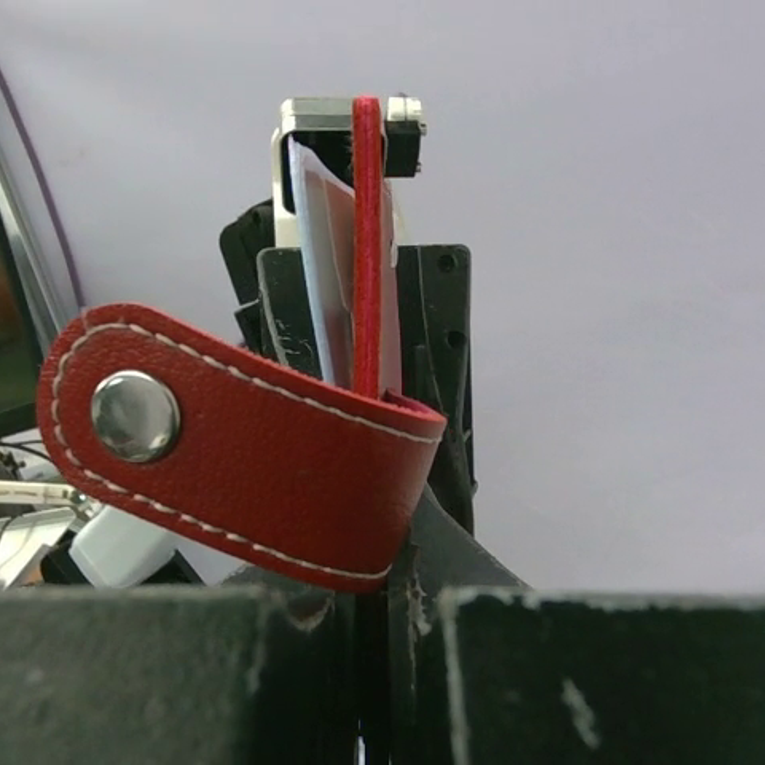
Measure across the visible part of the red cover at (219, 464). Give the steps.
Real span ≈ 2.2 cm
Endpoints: (194, 537), (258, 357)
Span in pixels = √((258 - 194)² + (537 - 357)²) = 191 px
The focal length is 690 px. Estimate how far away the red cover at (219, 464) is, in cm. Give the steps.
Distance = focal length × real span / span in pixels = 690 × 2.2 / 191 = 7.9 cm
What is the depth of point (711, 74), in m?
0.670
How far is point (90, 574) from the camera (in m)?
0.487
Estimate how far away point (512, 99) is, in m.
0.685
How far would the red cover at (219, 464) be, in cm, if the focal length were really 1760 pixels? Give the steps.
Distance = focal length × real span / span in pixels = 1760 × 2.2 / 191 = 20.3 cm
